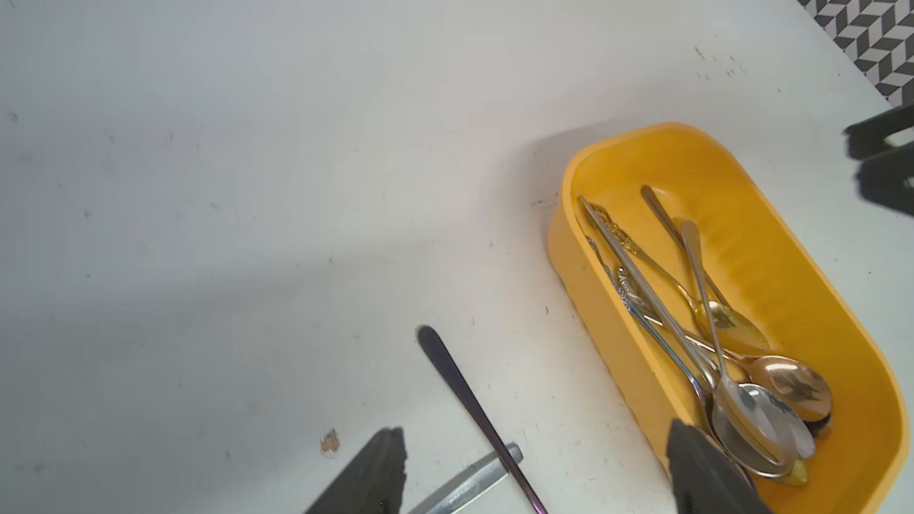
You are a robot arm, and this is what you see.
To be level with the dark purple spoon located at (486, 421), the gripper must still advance 0.10m.
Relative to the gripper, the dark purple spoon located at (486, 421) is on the left.
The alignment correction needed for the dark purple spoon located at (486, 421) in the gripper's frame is 0.02m to the left and 0.12m down.
